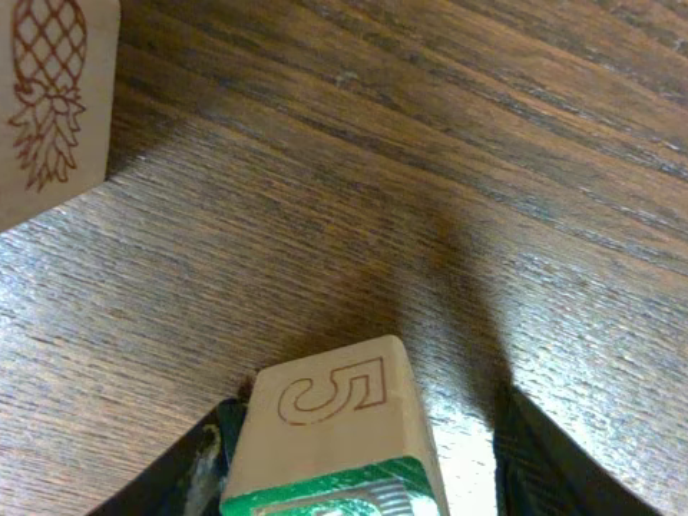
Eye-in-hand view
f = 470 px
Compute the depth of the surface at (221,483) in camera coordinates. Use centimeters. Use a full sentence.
Looking through the camera, the surface at (221,483) is about 8.1 cm away.
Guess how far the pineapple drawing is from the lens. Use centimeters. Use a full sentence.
The distance from the camera to the pineapple drawing comes out to 5.6 cm.
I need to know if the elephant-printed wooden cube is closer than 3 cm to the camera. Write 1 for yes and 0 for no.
This image doesn't seem to have an elephant-printed wooden cube in it.
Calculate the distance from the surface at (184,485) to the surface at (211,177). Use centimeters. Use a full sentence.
In the real scene, the surface at (184,485) and the surface at (211,177) are separated by 4.8 cm, point to point.
